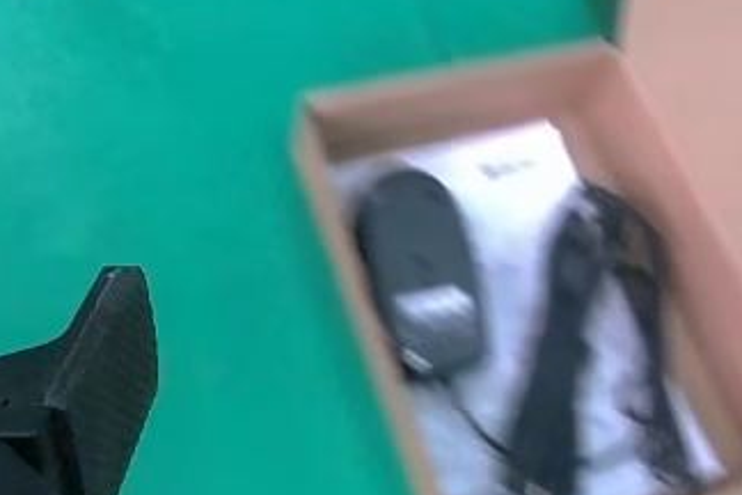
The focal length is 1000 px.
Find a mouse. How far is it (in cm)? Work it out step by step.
Location: (424, 271)
Edge pixels: (390, 173), (456, 371)
Span in the image = √((456 - 390)² + (371 - 173)²) = 209 px
Actual span ≈ 10.4 cm
Distance = focal length × actual span / span in the image = 1000 × 10.4 / 209 = 49.8 cm
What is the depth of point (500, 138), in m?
0.56
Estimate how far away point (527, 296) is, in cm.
52.0
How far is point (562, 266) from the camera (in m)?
0.53
